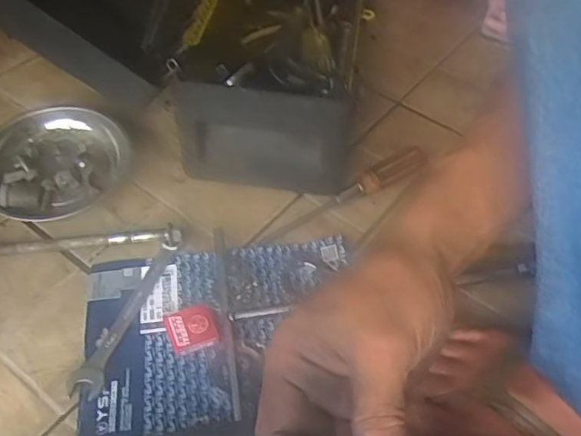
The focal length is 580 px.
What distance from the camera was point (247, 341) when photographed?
498 millimetres

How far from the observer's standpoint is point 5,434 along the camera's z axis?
0.44m

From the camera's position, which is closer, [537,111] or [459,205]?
[537,111]

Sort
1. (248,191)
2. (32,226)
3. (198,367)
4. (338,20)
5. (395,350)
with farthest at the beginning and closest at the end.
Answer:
1. (338,20)
2. (248,191)
3. (32,226)
4. (198,367)
5. (395,350)

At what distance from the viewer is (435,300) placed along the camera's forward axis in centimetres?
26.5

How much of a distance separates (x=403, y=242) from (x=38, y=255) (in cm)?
38.7

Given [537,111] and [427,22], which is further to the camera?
[427,22]

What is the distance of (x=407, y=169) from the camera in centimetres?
61.7

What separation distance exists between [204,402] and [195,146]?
0.25 m

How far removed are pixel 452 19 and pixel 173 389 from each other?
0.62 meters

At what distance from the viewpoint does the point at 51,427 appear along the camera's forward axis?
1.468 feet

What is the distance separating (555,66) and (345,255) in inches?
14.21

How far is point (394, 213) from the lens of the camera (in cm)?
60.4

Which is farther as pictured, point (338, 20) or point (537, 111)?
point (338, 20)

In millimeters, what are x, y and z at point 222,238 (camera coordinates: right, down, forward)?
(-67, 20, 572)

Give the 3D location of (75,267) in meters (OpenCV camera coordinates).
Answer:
(-0.200, 0.046, 0.541)

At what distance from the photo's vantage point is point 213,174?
1.993 feet

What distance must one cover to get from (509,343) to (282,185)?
27.4cm

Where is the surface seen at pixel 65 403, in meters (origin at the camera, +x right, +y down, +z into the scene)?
(-0.176, 0.145, 0.457)

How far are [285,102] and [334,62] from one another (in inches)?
6.75

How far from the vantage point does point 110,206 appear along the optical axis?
1.893 feet

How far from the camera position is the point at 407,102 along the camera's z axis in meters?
0.72

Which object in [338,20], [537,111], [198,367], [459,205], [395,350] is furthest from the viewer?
[338,20]
